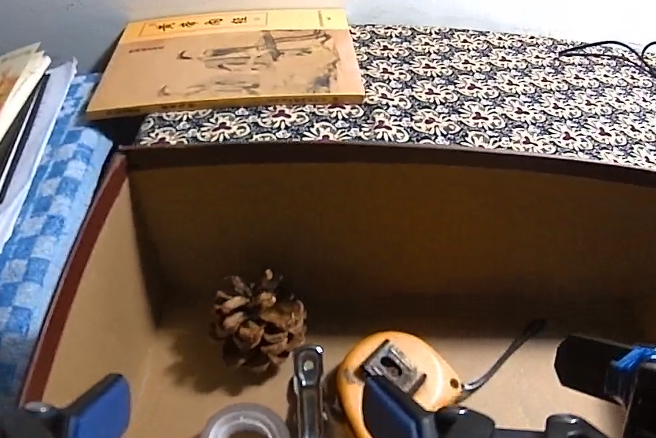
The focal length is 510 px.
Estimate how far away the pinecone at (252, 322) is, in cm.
26.1
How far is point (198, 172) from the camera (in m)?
0.23
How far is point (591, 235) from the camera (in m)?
0.23
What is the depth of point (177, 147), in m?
0.22
